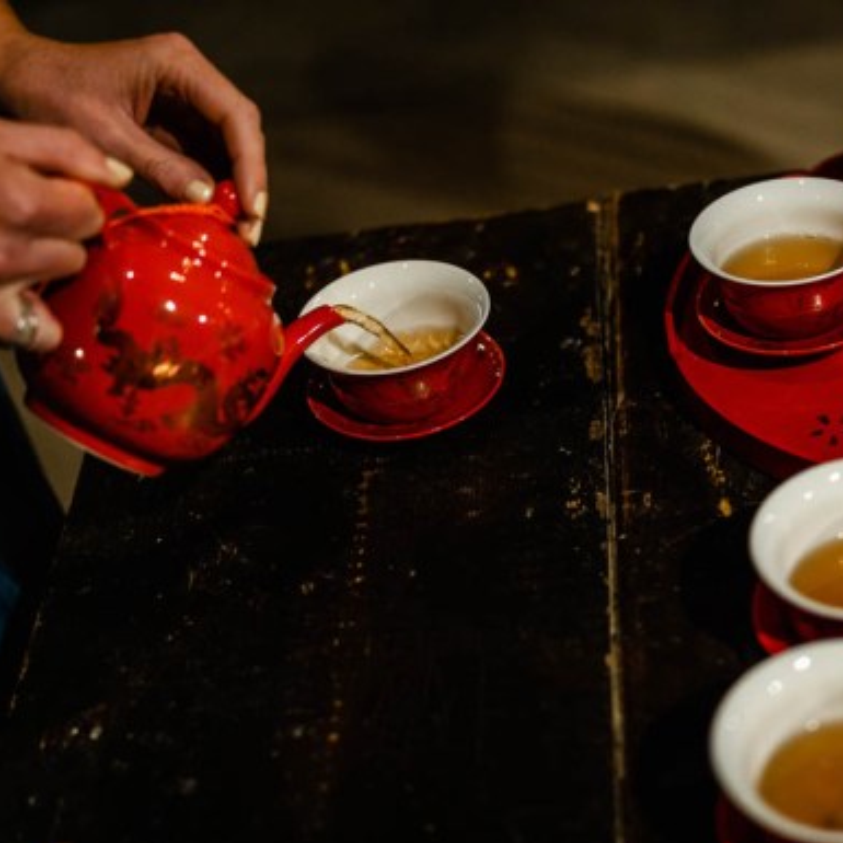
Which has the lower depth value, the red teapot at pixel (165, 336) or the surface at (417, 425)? It's the red teapot at pixel (165, 336).
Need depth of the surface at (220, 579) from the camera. Looks like 0.882 m.
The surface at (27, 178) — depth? It's roughly 0.756 m from the lens.
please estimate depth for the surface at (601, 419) Approximately 0.924 m.
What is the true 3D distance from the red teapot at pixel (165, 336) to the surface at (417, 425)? It's about 0.165 m.
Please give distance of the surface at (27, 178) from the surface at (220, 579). Somewhere around 0.207 m.
